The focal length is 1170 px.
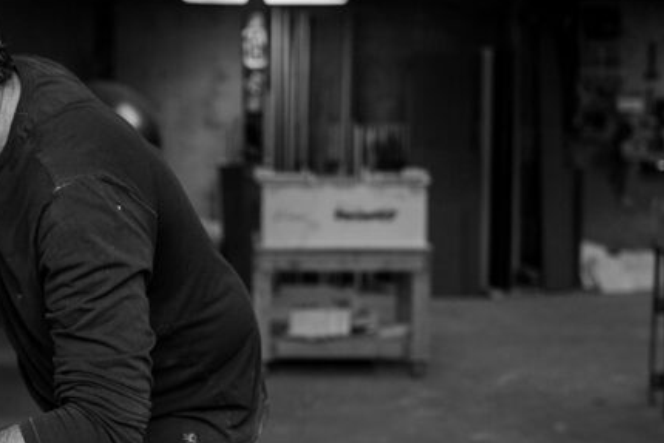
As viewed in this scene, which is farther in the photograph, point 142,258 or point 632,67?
point 632,67

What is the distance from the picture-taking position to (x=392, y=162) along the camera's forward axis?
28.3ft

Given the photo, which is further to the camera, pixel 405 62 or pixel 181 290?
pixel 405 62

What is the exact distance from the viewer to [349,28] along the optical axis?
10310mm

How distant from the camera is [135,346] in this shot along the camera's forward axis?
68.1 inches

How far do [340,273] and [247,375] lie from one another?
692 cm

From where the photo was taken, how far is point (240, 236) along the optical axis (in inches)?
290

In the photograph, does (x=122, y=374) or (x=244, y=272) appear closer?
(x=122, y=374)

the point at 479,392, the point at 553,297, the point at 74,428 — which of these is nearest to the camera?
the point at 74,428

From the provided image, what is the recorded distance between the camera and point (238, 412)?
2.09 m

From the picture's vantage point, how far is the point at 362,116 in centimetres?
1048

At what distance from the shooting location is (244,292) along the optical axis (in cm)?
217

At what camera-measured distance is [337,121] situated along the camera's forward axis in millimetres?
10383

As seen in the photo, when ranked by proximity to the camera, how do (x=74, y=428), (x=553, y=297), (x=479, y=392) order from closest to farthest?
(x=74, y=428)
(x=479, y=392)
(x=553, y=297)

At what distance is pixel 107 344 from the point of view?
1.71 meters

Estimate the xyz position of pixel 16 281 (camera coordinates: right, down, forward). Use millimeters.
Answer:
(-532, 102, 1940)

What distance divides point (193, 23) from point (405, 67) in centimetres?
194

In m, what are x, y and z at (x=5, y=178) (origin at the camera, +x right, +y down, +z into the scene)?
(-0.53, -0.07, 1.87)

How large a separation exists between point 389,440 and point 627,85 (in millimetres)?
5908

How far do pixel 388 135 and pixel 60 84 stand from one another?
8.23 meters

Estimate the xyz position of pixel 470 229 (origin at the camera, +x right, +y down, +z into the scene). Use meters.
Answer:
(1.17, 0.06, 10.09)

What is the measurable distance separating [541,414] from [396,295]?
5.13 feet

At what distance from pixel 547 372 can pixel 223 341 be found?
533cm
